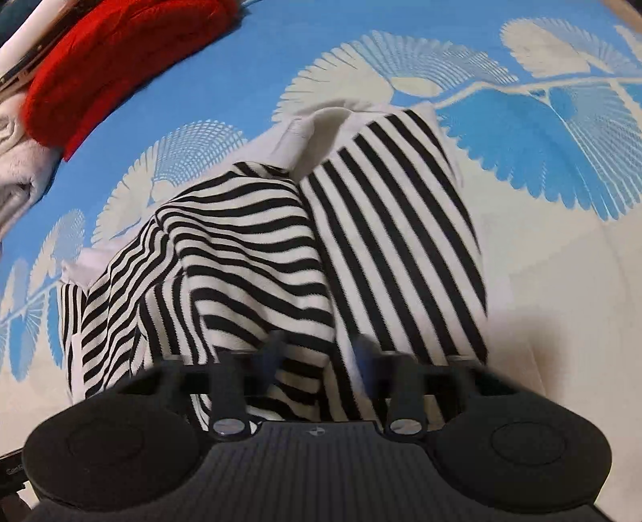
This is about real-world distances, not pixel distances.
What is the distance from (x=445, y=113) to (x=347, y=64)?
0.419ft

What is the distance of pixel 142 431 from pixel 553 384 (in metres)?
0.195

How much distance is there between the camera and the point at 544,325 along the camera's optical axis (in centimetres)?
14.0

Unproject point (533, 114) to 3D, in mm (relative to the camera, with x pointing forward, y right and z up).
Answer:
(171, 169, 129)

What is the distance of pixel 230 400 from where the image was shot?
6.8cm

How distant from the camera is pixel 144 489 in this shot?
0.115ft

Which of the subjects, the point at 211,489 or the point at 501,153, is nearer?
the point at 211,489

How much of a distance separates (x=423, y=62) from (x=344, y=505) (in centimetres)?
31.5

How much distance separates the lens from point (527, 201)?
16.0cm

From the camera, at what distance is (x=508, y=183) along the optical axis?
16.7cm

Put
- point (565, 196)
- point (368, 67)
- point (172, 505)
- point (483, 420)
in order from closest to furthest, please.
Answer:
point (172, 505), point (483, 420), point (565, 196), point (368, 67)

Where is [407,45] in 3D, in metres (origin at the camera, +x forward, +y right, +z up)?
(0.234, 0.087, 0.237)

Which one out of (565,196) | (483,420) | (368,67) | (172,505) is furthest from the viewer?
(368,67)

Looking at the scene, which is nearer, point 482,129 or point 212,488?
point 212,488

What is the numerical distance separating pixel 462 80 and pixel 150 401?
11.65 inches

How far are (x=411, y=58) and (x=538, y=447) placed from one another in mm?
312

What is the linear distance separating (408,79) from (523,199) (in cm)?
15.0

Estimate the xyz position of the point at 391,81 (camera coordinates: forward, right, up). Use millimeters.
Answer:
(227, 62, 176)

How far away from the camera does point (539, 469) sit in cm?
3.7

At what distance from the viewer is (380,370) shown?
97 millimetres

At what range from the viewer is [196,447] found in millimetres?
49

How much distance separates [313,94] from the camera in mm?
257

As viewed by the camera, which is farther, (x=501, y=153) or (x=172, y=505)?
(x=501, y=153)
